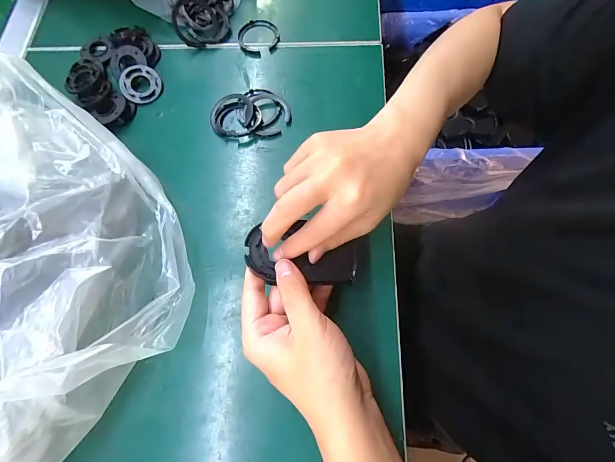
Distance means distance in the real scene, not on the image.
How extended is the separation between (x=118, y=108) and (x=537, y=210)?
1.380 ft

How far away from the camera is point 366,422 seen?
0.199 meters

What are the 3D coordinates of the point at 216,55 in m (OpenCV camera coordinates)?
(-0.112, -0.216, 0.381)

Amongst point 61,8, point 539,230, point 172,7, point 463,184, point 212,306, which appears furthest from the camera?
point 463,184

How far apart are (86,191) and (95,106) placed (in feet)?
0.453

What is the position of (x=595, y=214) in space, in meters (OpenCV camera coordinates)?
(0.179, -0.010, 0.193)

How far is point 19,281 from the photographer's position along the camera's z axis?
0.723ft

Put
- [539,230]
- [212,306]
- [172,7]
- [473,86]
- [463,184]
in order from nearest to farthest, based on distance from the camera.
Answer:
[539,230]
[212,306]
[473,86]
[172,7]
[463,184]

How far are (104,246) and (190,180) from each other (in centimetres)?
10.6

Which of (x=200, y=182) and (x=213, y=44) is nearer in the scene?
(x=200, y=182)

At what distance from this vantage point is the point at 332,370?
0.628ft

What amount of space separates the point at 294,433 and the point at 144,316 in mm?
157

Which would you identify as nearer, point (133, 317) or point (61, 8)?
point (133, 317)

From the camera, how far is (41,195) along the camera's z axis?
245 mm

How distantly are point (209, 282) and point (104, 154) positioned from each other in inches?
6.20

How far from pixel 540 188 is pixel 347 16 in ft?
1.130

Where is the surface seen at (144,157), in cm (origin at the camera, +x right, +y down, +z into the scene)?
(-17.2, -7.7, 32.6)

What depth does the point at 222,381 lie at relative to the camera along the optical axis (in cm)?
26.6

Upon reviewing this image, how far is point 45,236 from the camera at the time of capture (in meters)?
0.241

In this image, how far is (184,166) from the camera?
33.0 cm

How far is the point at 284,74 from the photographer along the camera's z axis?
36.6 cm

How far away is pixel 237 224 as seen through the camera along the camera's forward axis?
0.311 meters

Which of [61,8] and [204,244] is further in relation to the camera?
[61,8]
